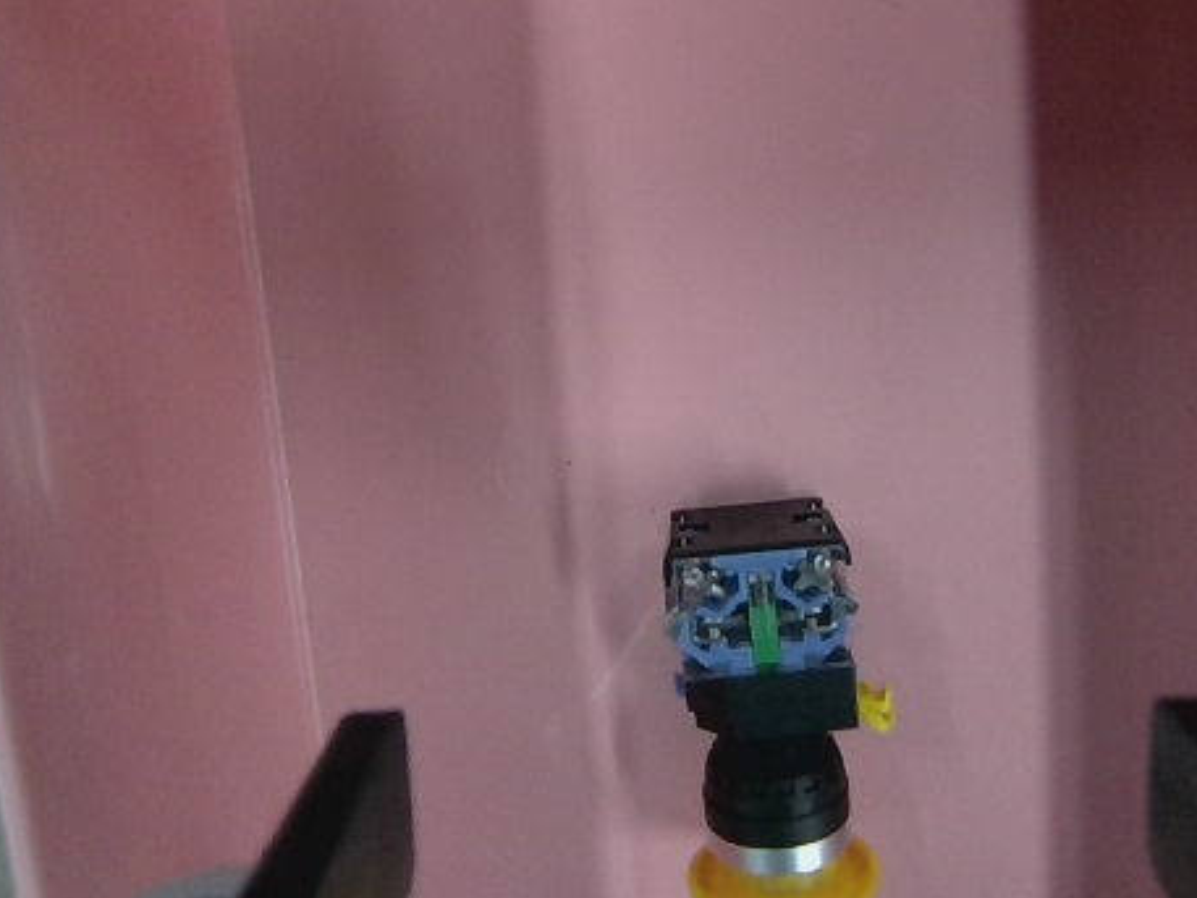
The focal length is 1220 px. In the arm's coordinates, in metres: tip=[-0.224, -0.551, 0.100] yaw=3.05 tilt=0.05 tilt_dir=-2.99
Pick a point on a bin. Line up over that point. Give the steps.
Bin: at (475, 121)
Where the gripper would land: (730, 568)
Error right in the image ≈ -0.048 m
Error up in the image ≈ 0.086 m
Image right, in the arm's axes = (cos(yaw), sin(yaw)) = (cos(3.05), sin(3.05)) = (-0.996, 0.091)
Image up, in the arm's axes = (-sin(yaw), cos(yaw)) = (-0.091, -0.996)
Move = error right · image right + error up · image up = -0.048 · (-0.996, 0.091) + 0.086 · (-0.091, -0.996) = (0.040, -0.090) m
New position = tip + move = (-0.224, -0.551) + (0.040, -0.090) = (-0.184, -0.641) m
Length of the move = √(0.040² + (-0.090)²) = 0.098 m
Lined up before the move (within 0.02 m)? 0.098 ≥ 0.02, so no
